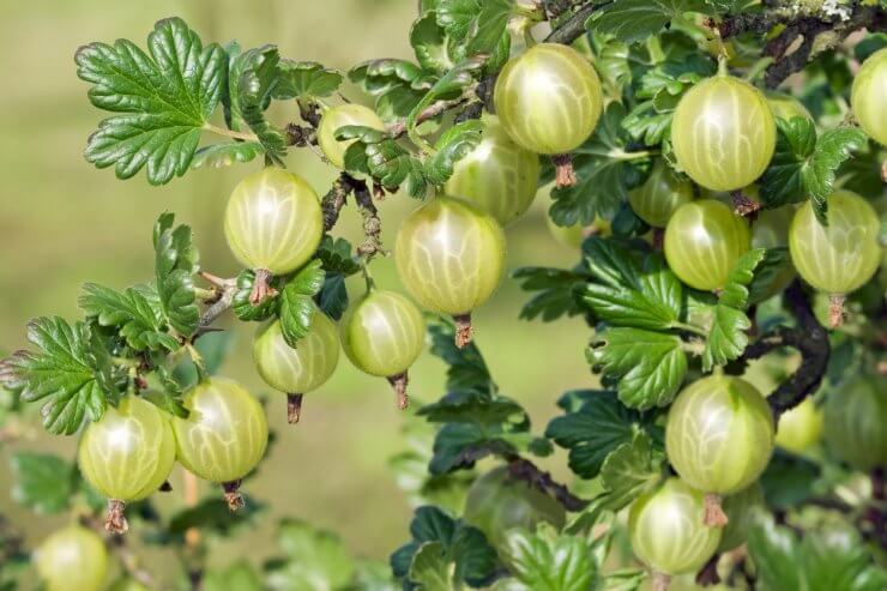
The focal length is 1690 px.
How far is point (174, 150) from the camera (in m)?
0.295
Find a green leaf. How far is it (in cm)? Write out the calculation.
Pixel: (151, 100)
Edges: (119, 176), (183, 22)
Apparent size = √((183 - 119)² + (176 - 22)²) = 167 px
Physical size ≈ 2.9 cm
Depth = focal length · physical size / apparent size = 1690 · 2.9 / 167 = 29.3 cm
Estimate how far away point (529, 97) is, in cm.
28.9
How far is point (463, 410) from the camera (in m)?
0.341
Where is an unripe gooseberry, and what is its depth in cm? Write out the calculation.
Pixel: (451, 258)
Edges: (440, 197), (465, 344)
Apparent size = √((465 - 440)² + (344 - 197)²) = 149 px
Physical size ≈ 2.6 cm
Depth = focal length · physical size / apparent size = 1690 · 2.6 / 149 = 29.5 cm
